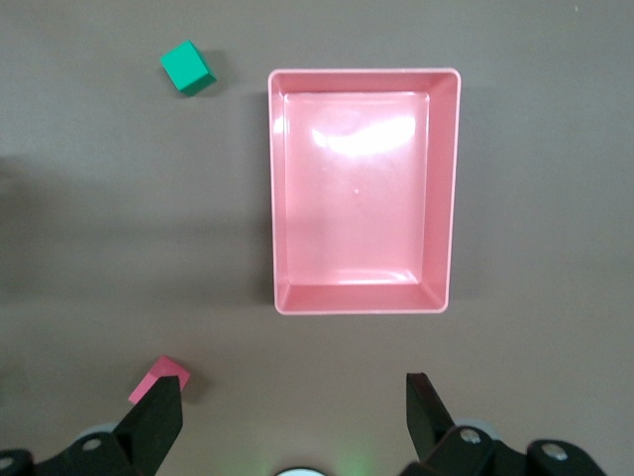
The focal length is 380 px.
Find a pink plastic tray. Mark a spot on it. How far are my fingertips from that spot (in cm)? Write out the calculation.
Where the fingertips would meet: pixel (293, 379), depth ≈ 16.4 cm
Pink plastic tray: pixel (364, 139), depth ≈ 57.9 cm
Ahead = object depth − fingertip depth = 57.9 − 16.4 = 41.5 cm
Right of the fingertips ≈ 7.9 cm
Down from the fingertips ≈ -21.1 cm
Distance = √(ahead² + right² + down²) = √(41.5² + 7.9² + (-21.1)²) = 47.2 cm
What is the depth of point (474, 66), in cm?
55.9
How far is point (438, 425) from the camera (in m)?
0.114
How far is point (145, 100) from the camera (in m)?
0.568
